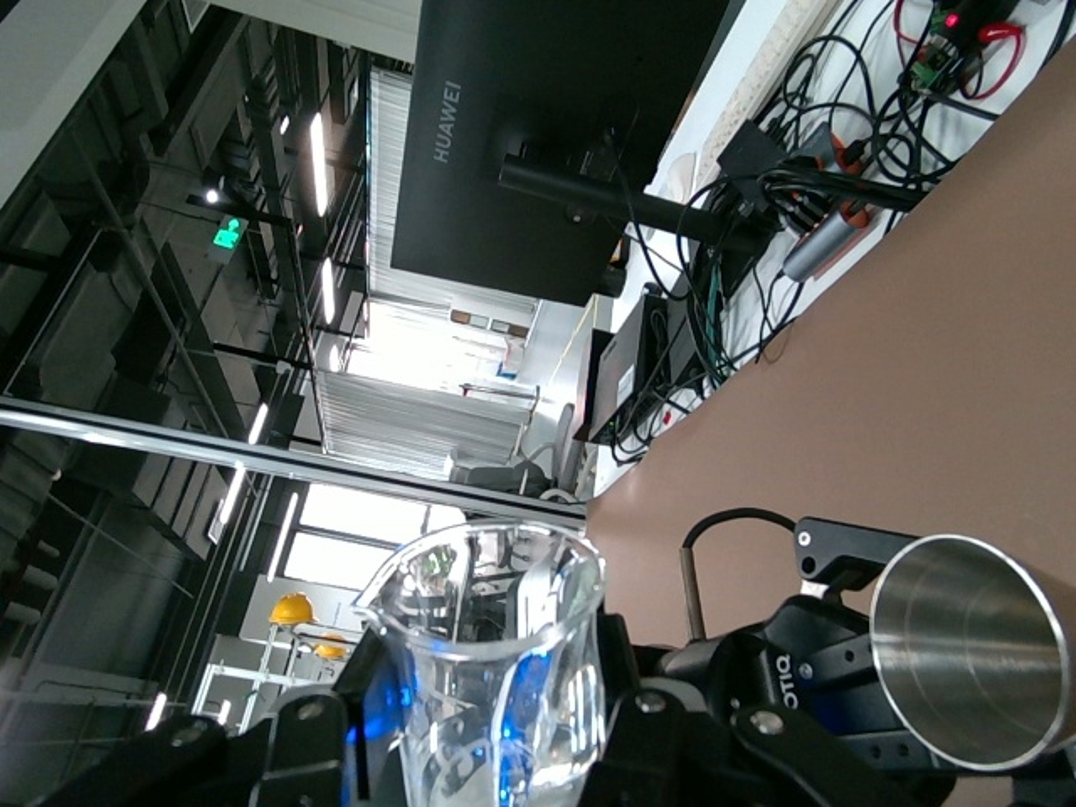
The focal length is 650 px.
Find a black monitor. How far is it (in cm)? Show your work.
Position in the image: (525, 83)
Edges: (409, 123), (660, 153)
Apparent span = √((660 − 409)² + (153 − 123)²) = 253 px
Physical span ≈ 31.4 cm
Depth = focal length × physical span ÷ apparent span = 650 × 31.4 ÷ 253 = 80.7 cm
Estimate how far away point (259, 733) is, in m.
0.11
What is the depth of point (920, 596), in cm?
18.3
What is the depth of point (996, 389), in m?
0.40
